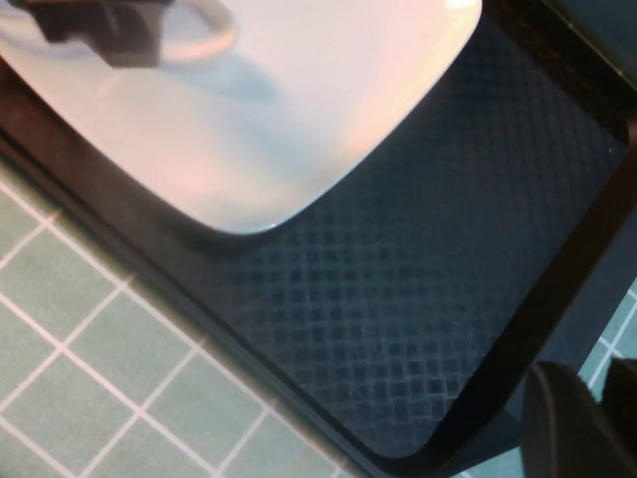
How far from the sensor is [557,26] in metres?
0.394

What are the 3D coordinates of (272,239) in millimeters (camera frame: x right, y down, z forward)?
(-25, 0, 327)

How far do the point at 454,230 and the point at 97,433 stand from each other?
0.707 ft

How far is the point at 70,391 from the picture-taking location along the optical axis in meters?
0.292

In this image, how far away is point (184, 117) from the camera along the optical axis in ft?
1.069

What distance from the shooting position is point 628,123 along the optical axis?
0.394 metres

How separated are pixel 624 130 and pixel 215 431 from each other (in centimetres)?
32.1

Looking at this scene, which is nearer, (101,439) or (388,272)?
(101,439)

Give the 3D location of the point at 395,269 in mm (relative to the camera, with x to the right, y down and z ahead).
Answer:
(44, 17, 338)

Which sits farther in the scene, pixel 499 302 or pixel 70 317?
pixel 499 302

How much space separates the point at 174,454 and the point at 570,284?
0.229 metres

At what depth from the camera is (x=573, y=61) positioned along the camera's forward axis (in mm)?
397

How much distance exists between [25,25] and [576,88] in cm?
32.8

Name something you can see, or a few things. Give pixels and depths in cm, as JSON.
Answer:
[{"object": "spoon", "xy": [212, 30], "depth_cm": 34.4}]

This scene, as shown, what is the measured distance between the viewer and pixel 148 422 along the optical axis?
29.6 cm

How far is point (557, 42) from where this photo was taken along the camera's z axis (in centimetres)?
39.7

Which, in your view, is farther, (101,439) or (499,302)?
(499,302)

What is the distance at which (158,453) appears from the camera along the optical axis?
293 millimetres
